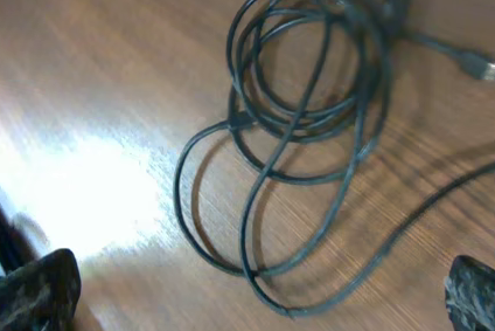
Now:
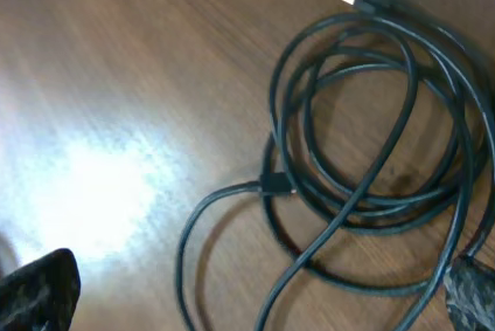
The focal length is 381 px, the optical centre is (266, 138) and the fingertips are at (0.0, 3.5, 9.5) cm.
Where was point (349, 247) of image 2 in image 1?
[300, 154]
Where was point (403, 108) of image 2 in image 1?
[321, 45]
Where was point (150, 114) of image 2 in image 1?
[136, 92]
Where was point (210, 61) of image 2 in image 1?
[179, 41]
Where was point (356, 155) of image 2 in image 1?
[297, 88]
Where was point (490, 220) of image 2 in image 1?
[387, 108]
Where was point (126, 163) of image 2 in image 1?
[123, 134]
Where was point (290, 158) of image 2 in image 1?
[248, 99]
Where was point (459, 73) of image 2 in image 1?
[357, 13]
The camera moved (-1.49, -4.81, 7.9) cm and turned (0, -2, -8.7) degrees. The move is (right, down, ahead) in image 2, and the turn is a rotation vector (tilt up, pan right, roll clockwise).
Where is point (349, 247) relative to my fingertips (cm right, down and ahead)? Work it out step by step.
In image 1: (300, 154)
Lens distortion: small
Corrected for the turn = (300, 154) rotated by (0, 2, 8.7) degrees = (311, 160)
Shift in y = 160 - 247 = -87 px
Pixels from centre = 160 - 138 = 22 px
Depth = (focal length · move down - pixels from centre · move ahead) / shift = (381 · (-4.81) - 22 · 7.9) / (-87) = (-1832.61 - 173.8) / (-87) = -2006.41 / (-87) = 23.1 cm
Right of the camera = (x - centre x) · depth / focal length = (349 - 266) · 23.1 / 381 = 5.0 cm
Down from the camera = (y - centre y) · depth / focal length = (247 - 138) · 23.1 / 381 = 6.6 cm
From the fingertips = (right, down, depth) - fingertips = (5.0, 6.6, 23.1) - (0.0, 3.5, 9.5) = (5.0, 3.1, 13.6) cm
Between the fingers? no
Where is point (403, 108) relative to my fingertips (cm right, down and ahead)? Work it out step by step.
In image 1: (321, 45)
Lens distortion: small
Corrected for the turn = (321, 45) rotated by (0, 2, 8.7) degrees = (348, 55)
Shift in x = 348 - 403 = -55 px
Pixels from centre = 348 - 266 = 82 px
Depth = (focal length · move right - pixels from centre · move ahead) / shift = (381 · (-1.49) - 82 · 7.9) / (-55) = (-567.69 - 647.8) / (-55) = -1215.49 / (-55) = 22.1 cm
Right of the camera = (x - centre x) · depth / focal length = (403 - 266) · 22.1 / 381 = 7.9 cm
Down from the camera = (y - centre y) · depth / focal length = (108 - 138) · 22.1 / 381 = -1.7 cm
From the fingertips = (right, down, depth) - fingertips = (7.9, -1.7, 22.1) - (0.0, 3.5, 9.5) = (7.9, -5.2, 12.6) cm
Between the fingers? no
